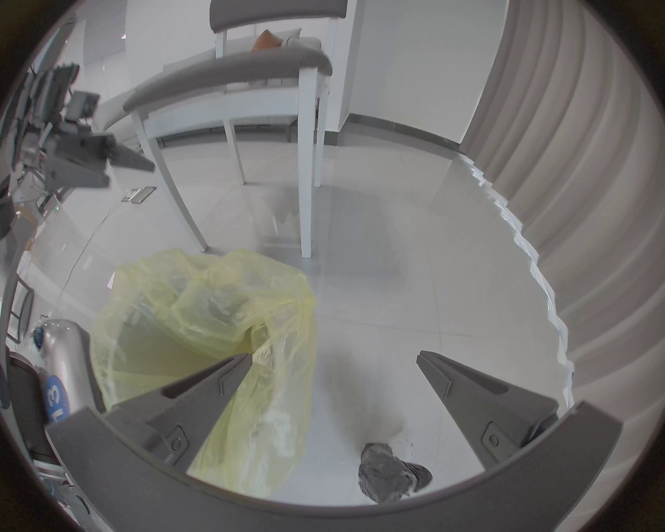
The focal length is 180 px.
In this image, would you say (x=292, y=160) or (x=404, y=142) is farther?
(x=404, y=142)

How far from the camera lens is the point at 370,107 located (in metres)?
1.275

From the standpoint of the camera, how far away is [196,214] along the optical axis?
582 mm

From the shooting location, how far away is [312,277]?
479 mm

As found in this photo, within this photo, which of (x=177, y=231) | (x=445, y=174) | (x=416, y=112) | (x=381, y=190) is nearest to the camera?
(x=177, y=231)

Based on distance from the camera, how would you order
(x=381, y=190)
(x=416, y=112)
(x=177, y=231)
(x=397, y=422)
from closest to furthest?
(x=397, y=422) < (x=177, y=231) < (x=381, y=190) < (x=416, y=112)

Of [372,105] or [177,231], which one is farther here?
[372,105]

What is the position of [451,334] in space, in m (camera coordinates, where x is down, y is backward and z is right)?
(0.182, -0.412, 0.320)

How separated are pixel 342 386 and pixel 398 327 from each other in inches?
7.52

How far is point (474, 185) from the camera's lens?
39.43 inches

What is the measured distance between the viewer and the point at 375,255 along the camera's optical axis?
0.537m

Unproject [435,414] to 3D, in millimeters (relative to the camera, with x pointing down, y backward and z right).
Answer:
(333, -300, 232)

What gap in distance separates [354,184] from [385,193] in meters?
0.144

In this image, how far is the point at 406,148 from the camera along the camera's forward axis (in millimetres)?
1178

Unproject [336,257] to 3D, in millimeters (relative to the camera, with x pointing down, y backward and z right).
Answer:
(-27, -521, 12)

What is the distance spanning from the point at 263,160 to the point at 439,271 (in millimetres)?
976

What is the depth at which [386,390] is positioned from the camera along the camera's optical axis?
33.4 centimetres

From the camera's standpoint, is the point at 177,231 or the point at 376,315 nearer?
the point at 376,315

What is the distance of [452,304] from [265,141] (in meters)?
1.365

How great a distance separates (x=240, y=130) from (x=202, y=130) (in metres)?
0.496

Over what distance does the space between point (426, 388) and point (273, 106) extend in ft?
2.005

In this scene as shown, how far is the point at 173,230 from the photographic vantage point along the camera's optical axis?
0.525 meters

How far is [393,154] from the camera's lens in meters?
1.047
